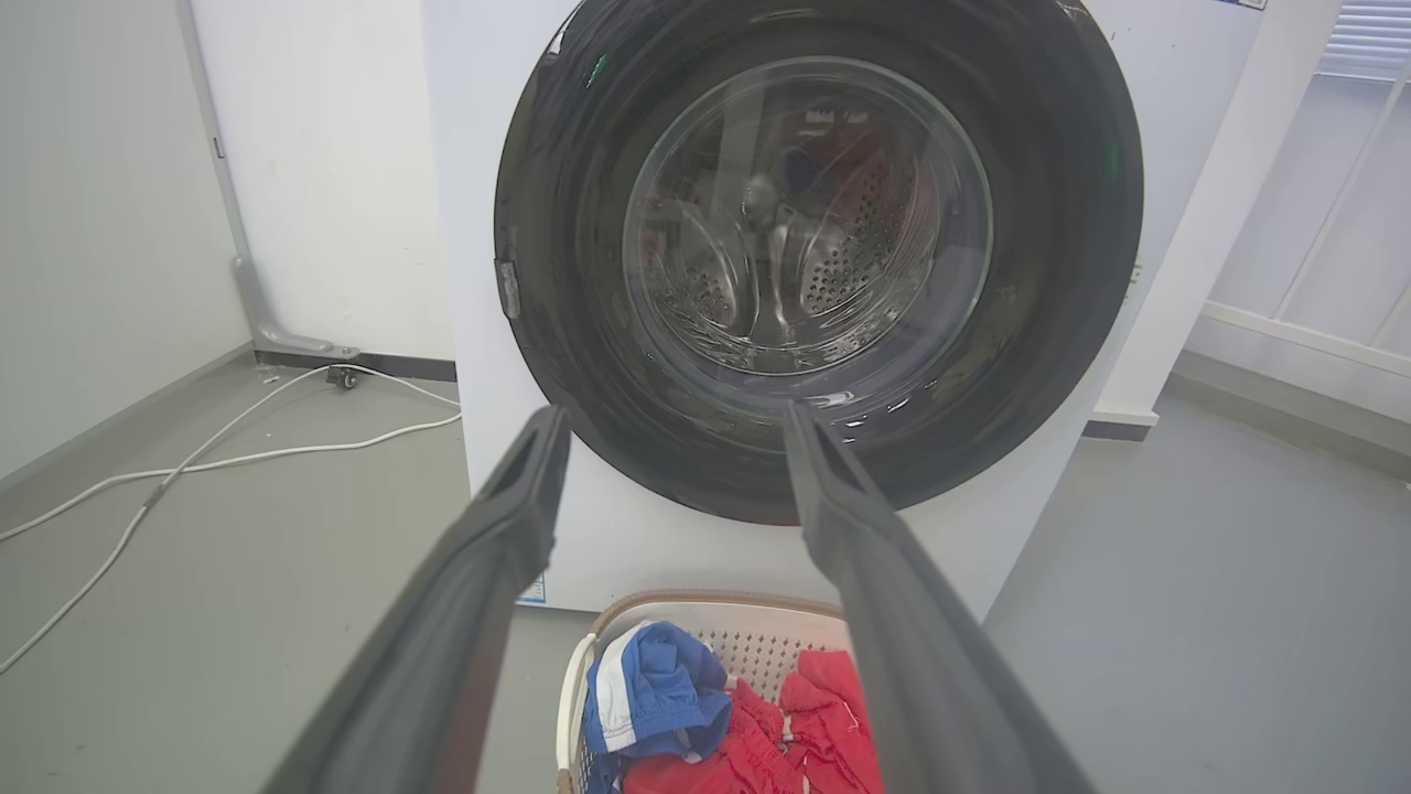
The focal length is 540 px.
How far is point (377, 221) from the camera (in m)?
1.03
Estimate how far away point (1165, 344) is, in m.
1.12
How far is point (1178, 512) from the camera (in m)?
0.99
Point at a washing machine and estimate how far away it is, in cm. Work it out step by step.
Pixel: (790, 200)
Edge pixels: (453, 309), (1122, 309)
Size in the image = 1122 − 453 = 669 px
Real size ≈ 55.5 cm
Distance from the camera = focal length × real size ÷ size in the image = 540 × 55.5 ÷ 669 = 44.8 cm
